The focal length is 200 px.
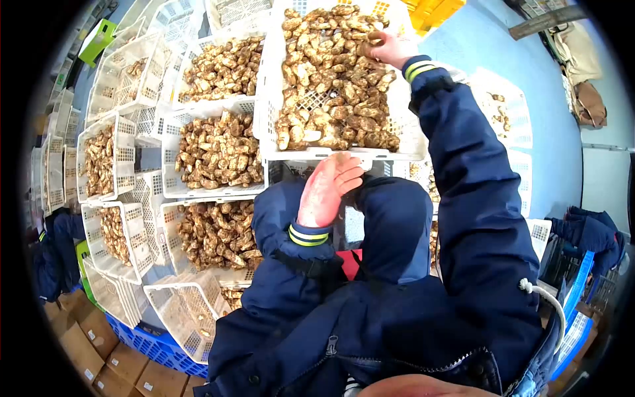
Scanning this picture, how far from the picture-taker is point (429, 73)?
0.26 metres

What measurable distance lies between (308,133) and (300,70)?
16.8 centimetres

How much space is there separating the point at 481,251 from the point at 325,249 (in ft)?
0.78

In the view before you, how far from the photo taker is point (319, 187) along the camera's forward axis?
0.30 meters

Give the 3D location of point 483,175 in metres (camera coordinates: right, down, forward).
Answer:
(0.200, -0.031, 0.215)

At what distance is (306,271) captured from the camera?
32.0 cm

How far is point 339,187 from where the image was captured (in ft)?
1.22

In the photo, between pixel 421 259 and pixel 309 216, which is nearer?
pixel 309 216

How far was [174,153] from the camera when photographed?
64.6cm

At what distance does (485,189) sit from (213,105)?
34.55 inches

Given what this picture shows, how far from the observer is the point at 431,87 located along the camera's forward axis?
0.844 feet

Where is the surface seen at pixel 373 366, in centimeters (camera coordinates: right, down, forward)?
(3.6, 15.0, 13.2)

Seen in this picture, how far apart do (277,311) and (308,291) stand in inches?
2.53

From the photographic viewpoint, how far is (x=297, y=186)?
14.99 inches

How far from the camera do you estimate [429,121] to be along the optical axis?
0.28 meters

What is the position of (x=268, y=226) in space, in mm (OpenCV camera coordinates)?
(-120, 53, 368)

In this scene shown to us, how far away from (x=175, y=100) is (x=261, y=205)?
668 mm

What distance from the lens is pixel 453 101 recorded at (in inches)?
9.02

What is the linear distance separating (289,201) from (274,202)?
0.03 metres
